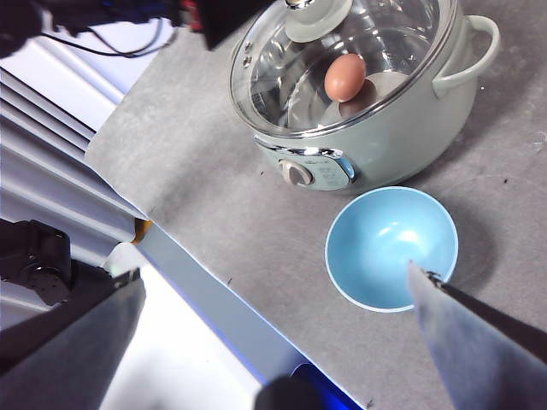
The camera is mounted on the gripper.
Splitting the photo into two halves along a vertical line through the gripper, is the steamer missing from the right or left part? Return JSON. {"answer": "left"}
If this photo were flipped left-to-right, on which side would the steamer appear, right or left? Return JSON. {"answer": "left"}
